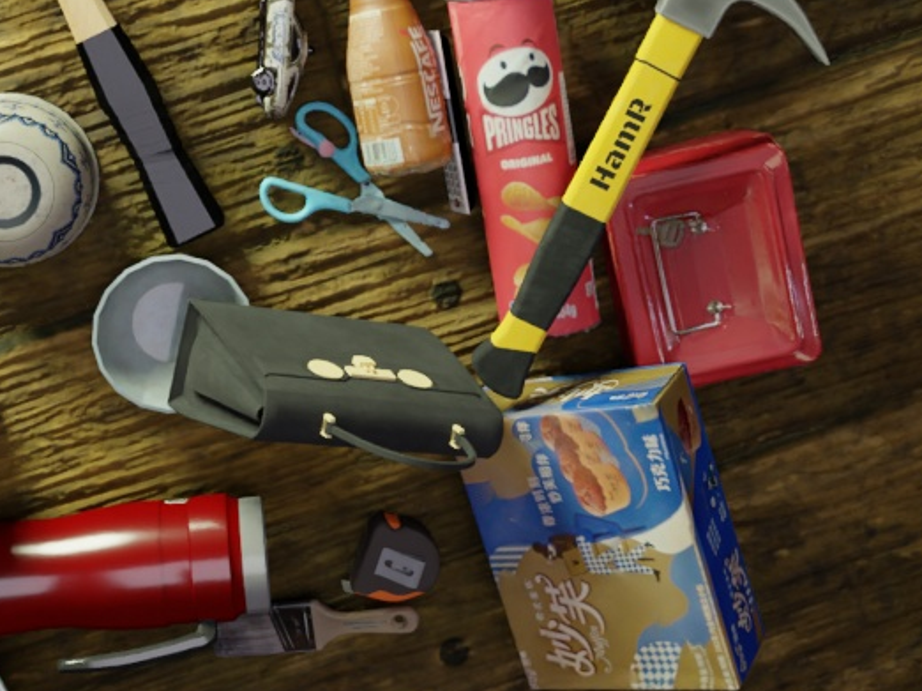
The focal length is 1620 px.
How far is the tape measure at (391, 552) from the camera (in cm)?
112.3
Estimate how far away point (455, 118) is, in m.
1.081
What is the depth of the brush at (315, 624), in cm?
112.6
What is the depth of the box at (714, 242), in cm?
109.4
